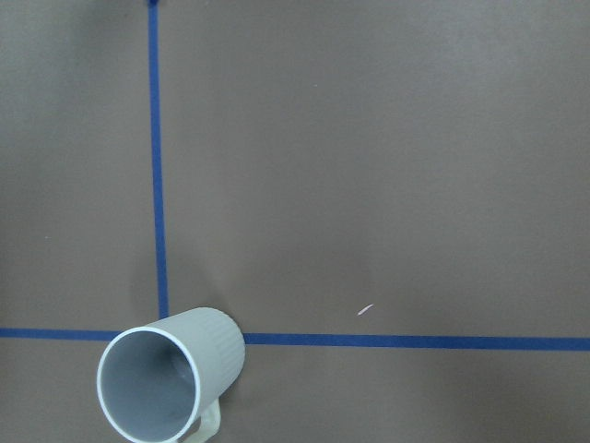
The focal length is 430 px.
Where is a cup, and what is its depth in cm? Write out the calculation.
Position in the image: (164, 373)
Edges: (97, 375), (238, 375)
Apparent size = 238 - 97 = 141 px
True size ~ 11.1 cm
Distance = focal length * true size / apparent size = 430 * 11.1 / 141 = 33.9 cm
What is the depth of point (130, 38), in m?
0.415
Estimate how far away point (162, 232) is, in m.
0.404
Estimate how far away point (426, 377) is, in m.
0.347
